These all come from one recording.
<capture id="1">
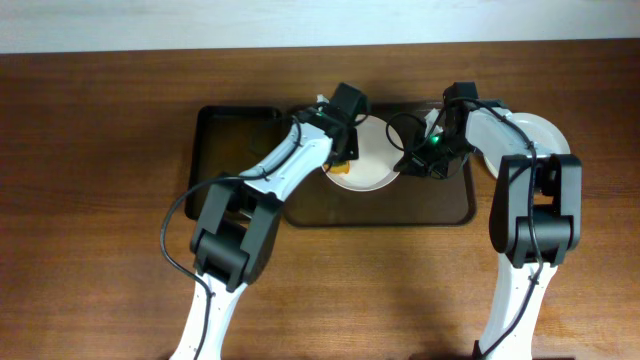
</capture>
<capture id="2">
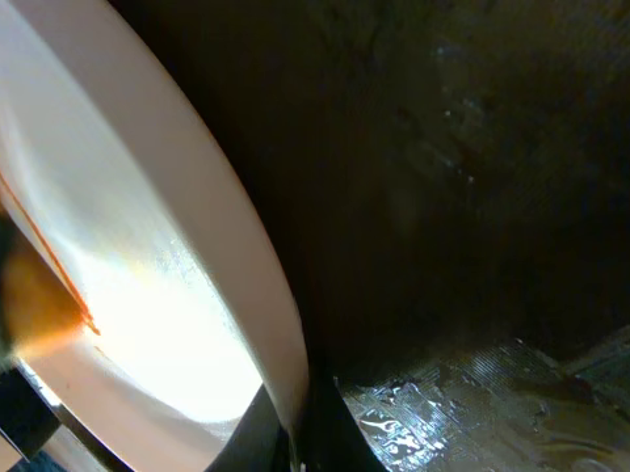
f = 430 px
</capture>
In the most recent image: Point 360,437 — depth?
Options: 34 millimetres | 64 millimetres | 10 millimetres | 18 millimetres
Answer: 64 millimetres
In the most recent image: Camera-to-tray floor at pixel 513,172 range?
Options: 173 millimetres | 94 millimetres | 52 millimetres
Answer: 52 millimetres
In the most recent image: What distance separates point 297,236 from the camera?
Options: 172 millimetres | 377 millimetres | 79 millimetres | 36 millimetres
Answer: 79 millimetres
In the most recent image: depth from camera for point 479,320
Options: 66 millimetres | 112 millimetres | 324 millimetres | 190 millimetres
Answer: 66 millimetres
